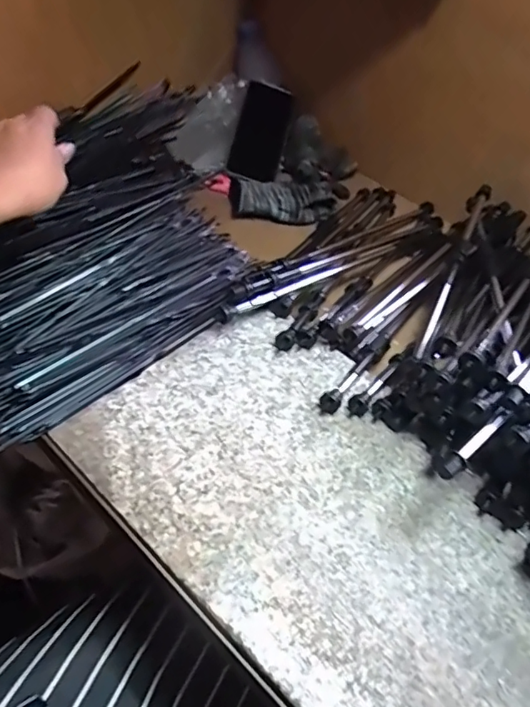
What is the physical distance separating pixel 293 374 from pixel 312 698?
26.1 centimetres

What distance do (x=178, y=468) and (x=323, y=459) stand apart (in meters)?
0.120

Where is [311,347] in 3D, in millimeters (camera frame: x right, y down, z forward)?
(46, -6, 521)

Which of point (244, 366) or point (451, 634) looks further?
point (244, 366)

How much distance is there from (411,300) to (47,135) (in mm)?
386

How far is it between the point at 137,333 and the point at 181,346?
0.140 ft

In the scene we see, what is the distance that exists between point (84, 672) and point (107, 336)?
285 millimetres

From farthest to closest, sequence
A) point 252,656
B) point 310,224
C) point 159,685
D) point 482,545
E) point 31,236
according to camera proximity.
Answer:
1. point 310,224
2. point 31,236
3. point 159,685
4. point 482,545
5. point 252,656

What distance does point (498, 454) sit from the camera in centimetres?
41.6

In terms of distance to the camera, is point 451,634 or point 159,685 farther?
point 159,685

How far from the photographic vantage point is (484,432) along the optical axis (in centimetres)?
38.6

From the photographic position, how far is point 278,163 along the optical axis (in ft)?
2.505

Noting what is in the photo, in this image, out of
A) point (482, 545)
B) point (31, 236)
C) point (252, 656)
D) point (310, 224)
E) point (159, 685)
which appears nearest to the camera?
point (252, 656)

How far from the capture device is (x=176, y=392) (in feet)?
1.554

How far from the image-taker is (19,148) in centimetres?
42.1

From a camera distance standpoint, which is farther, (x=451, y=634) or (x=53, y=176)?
(x=53, y=176)

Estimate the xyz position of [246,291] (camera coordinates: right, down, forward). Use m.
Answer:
(-0.018, -0.061, 0.517)

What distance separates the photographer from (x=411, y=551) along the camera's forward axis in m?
0.396

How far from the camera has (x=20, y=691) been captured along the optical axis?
16.28 inches

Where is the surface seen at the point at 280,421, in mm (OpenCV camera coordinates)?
(14, 60, 463)

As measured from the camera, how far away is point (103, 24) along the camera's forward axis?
26.41 inches

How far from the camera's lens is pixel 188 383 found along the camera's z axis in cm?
48.1

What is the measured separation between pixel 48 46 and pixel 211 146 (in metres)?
0.235
